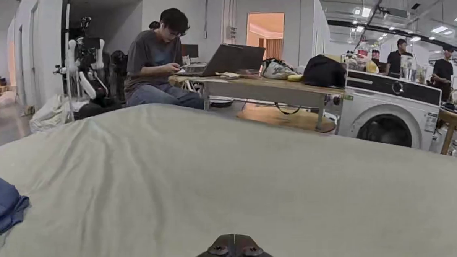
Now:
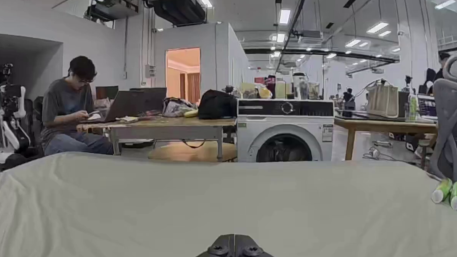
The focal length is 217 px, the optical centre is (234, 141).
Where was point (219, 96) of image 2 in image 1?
[328, 63]
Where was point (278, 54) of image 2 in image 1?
[361, 29]
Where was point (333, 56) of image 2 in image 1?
[417, 39]
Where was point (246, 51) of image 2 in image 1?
[328, 22]
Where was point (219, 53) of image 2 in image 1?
[304, 21]
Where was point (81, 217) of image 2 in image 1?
[199, 178]
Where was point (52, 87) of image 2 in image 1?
[140, 37]
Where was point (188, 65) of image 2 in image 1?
[268, 31]
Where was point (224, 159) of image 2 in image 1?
[322, 130]
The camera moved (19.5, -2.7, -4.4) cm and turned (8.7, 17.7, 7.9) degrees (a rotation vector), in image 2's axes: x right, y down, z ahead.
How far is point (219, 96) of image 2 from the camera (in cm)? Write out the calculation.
In image 1: (328, 63)
Lens distortion: too large to triangulate
Depth by eye ≈ 123.0 cm
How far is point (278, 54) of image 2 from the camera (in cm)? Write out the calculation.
In image 1: (361, 29)
Lens distortion: too large to triangulate
Depth by eye ≈ 758.5 cm
